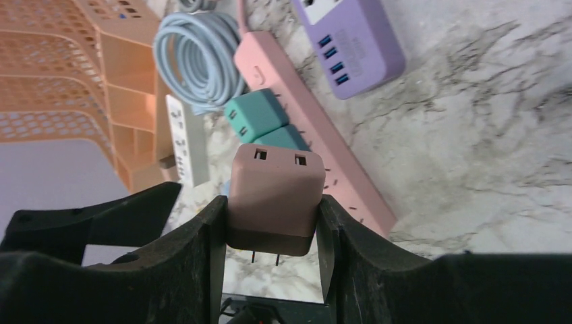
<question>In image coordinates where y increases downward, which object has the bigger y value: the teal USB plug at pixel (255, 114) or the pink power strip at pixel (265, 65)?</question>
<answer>The teal USB plug.</answer>
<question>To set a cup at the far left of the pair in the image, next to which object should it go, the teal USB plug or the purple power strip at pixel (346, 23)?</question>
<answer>The teal USB plug.</answer>
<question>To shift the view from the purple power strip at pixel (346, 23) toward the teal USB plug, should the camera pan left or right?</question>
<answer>Left.</answer>
